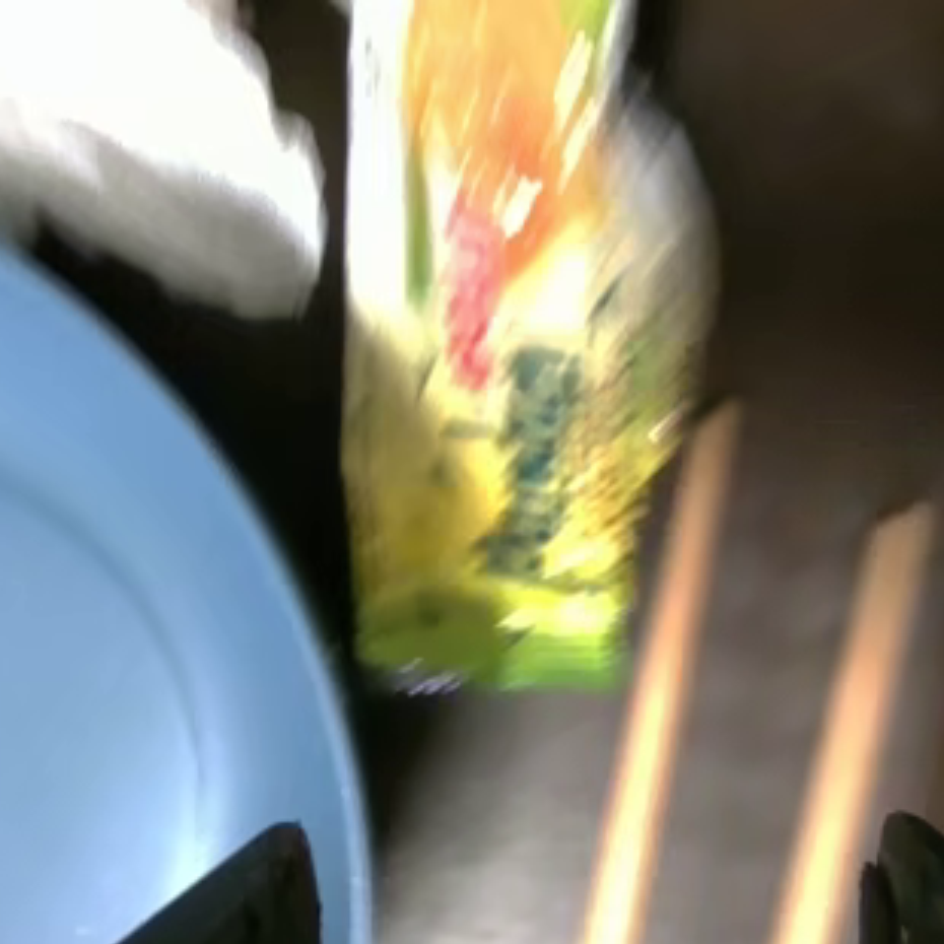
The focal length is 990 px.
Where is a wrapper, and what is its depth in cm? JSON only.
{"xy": [510, 363], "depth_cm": 15.8}
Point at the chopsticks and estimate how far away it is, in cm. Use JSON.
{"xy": [659, 759], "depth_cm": 17.2}
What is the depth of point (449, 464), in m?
0.162
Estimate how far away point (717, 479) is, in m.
0.168
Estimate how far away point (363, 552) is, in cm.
16.2
